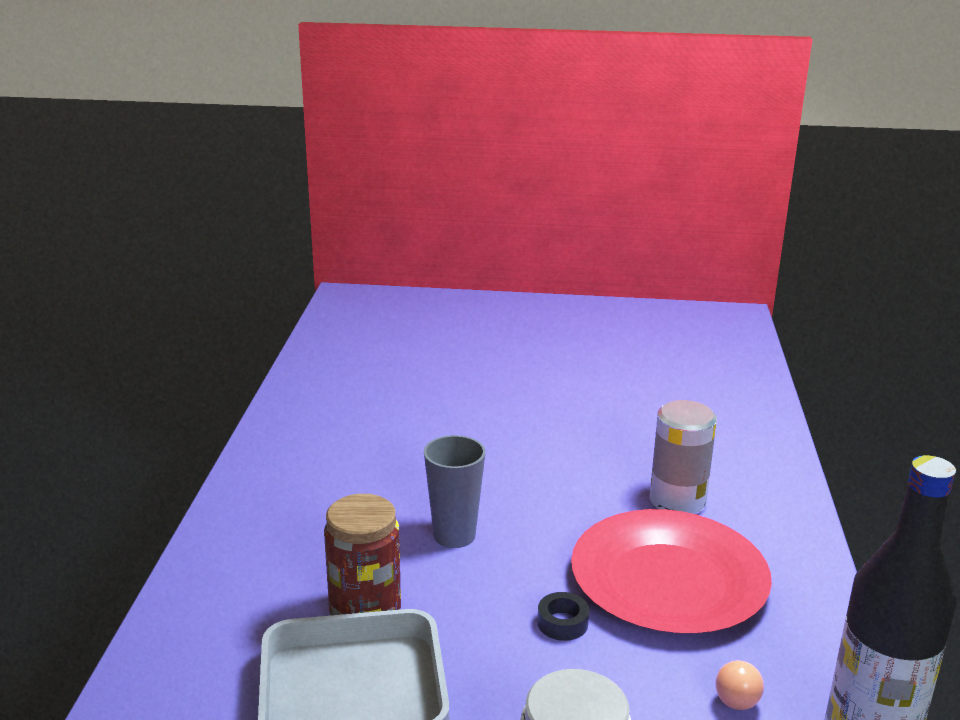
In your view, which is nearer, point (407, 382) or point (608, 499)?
point (608, 499)

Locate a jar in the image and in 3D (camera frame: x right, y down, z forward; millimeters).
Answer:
(362, 555), at (-111, 184, 1027)

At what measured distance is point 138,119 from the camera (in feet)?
17.244

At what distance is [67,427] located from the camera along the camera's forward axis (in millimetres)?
2672

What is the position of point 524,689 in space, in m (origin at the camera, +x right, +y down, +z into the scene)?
(0.041, 0.305, 1.008)

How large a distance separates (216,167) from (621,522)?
3.729 meters

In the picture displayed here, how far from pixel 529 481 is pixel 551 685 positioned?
46.9 cm

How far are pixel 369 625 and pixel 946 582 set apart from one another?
1.709 feet

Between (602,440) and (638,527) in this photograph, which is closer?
(638,527)

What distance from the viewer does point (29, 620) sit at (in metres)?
2.043

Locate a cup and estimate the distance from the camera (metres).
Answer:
(454, 487), 1.153 metres

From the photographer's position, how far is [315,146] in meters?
1.750

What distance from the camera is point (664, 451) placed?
122.5 cm

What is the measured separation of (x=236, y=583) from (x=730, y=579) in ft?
1.701

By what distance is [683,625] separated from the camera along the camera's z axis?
42.02 inches

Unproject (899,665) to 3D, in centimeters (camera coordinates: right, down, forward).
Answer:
(32.2, 23.5, 83.6)

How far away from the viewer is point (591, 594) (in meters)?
1.101

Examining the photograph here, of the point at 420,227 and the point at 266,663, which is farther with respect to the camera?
the point at 420,227

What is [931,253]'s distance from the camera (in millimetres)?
3784
